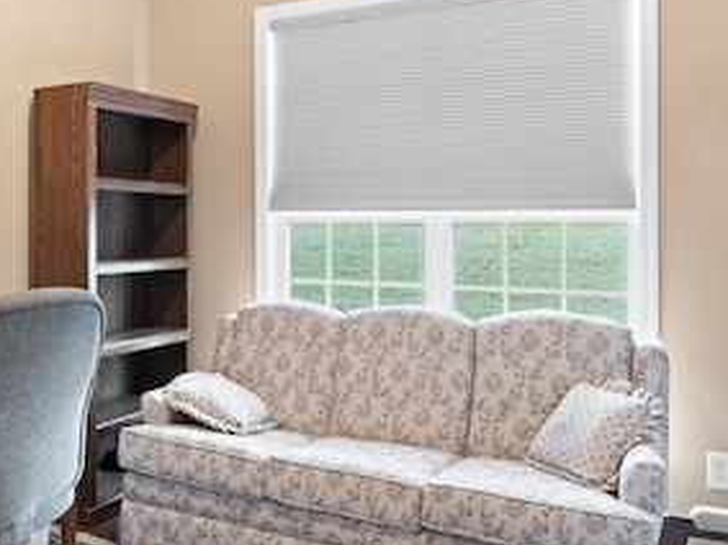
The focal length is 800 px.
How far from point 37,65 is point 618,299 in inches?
104

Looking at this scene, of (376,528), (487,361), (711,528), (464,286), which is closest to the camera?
(711,528)

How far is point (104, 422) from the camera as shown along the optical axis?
133 inches

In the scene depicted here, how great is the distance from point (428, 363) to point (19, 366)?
1.68 m

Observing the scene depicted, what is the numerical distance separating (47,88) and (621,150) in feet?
7.74

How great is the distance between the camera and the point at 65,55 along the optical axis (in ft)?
11.6

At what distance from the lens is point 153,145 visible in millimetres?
3987

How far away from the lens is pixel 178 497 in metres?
2.82

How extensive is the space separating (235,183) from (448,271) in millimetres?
1122

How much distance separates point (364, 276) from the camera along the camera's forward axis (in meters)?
3.76

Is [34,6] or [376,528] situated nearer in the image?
[376,528]

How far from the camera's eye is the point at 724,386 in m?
3.14

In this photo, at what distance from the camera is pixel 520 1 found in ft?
11.1

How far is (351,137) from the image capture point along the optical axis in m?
3.69

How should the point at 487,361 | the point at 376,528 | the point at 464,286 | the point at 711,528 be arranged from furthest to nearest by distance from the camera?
1. the point at 464,286
2. the point at 487,361
3. the point at 376,528
4. the point at 711,528

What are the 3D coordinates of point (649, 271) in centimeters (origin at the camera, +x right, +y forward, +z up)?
(105, 324, 1)

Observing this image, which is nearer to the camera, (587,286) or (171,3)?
(587,286)

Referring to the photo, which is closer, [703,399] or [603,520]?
[603,520]

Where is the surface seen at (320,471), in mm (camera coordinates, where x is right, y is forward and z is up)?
(-152, 2599, -640)

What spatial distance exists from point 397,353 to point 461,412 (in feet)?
1.07

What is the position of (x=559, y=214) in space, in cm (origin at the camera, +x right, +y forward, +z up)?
(76, 340, 23)

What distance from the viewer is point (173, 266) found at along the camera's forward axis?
381 centimetres

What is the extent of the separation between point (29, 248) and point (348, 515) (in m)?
1.86
